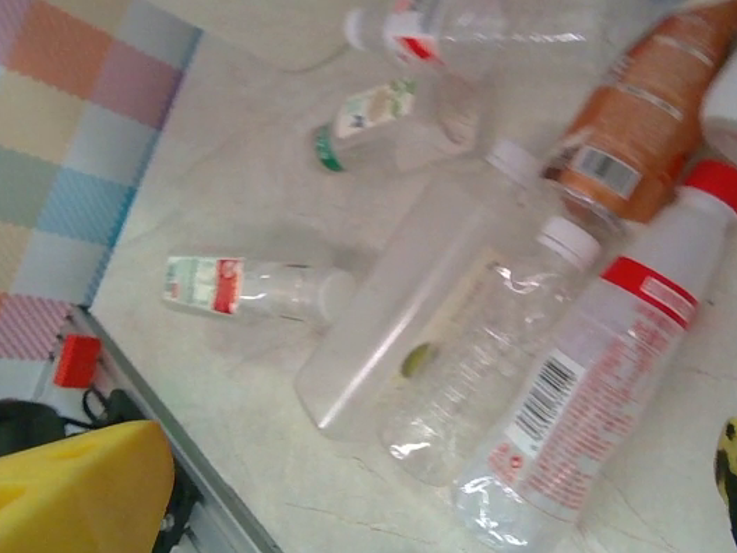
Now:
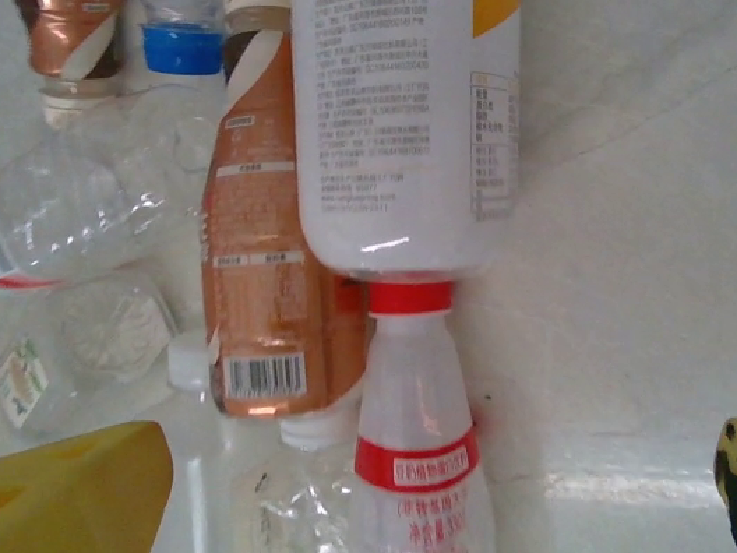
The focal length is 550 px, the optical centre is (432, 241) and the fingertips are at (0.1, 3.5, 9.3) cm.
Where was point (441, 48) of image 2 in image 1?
out of view
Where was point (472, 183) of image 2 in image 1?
out of view
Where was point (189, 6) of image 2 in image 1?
out of view
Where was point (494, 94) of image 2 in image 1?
out of view
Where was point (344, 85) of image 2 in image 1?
out of view
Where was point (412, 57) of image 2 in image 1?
out of view
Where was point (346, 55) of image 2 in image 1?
out of view
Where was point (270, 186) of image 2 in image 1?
[690, 63]
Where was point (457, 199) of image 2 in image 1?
out of view
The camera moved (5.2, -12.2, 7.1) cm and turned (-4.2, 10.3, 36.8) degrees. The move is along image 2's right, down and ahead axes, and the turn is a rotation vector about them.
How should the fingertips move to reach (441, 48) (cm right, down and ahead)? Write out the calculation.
Same point in image 1: out of view, so can't triangulate
Estimated depth ~ 13.5 cm
Right of the camera = (x - centre x) * depth / focal length = (441 - 432) * 13.5 / 550 = 0.2 cm
Down from the camera = (y - centre y) * depth / focal length = (48 - 241) * 13.5 / 550 = -4.7 cm
Offset = (right, down, depth) - fingertips = (0.2, -4.7, 13.5) - (0.1, 3.5, 9.3) = (0.1, -8.2, 4.2) cm
Between the fingers? no
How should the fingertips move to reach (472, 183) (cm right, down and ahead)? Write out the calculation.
Same point in image 1: out of view, so can't triangulate
Estimated depth ~ 14.3 cm
Right of the camera = (x - centre x) * depth / focal length = (472 - 432) * 14.3 / 550 = 1.0 cm
Down from the camera = (y - centre y) * depth / focal length = (183 - 241) * 14.3 / 550 = -1.5 cm
Offset = (right, down, depth) - fingertips = (1.0, -1.5, 14.3) - (0.1, 3.5, 9.3) = (0.9, -5.0, 5.0) cm
Between the fingers? no
